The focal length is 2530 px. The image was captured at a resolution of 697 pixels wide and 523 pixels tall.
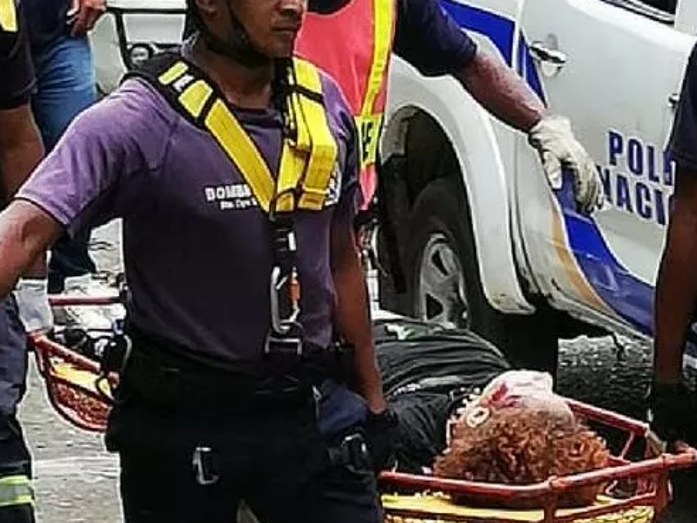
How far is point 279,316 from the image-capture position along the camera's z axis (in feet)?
13.7

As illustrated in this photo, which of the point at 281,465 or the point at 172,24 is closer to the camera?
the point at 281,465

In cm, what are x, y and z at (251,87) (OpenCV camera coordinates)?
(-16, -29, 420)

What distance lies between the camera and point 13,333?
5293 millimetres

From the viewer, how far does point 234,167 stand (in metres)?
4.11

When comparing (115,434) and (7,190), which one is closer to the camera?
(115,434)

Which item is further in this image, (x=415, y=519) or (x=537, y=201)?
(x=537, y=201)

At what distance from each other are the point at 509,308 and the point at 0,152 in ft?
7.44

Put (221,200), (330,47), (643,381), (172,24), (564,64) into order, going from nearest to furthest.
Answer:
(221,200), (330,47), (564,64), (643,381), (172,24)

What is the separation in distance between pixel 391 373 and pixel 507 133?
6.41ft

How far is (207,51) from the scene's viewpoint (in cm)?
420

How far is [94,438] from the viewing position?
24.8 feet

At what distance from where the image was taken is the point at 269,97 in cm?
423

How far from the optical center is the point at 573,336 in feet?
24.9

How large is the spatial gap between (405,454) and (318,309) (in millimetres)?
877

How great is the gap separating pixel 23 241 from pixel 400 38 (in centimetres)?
155

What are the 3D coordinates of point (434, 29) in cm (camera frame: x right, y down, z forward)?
(18, -49, 531)

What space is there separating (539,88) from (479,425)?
217 centimetres

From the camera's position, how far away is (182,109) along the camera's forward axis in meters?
4.12

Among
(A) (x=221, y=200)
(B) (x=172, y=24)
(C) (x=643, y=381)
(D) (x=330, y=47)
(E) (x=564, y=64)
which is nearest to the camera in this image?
(A) (x=221, y=200)

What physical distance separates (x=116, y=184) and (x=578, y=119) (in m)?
2.85

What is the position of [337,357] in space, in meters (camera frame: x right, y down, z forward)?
(-0.02, 0.17, 4.37)

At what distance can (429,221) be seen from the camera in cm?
758
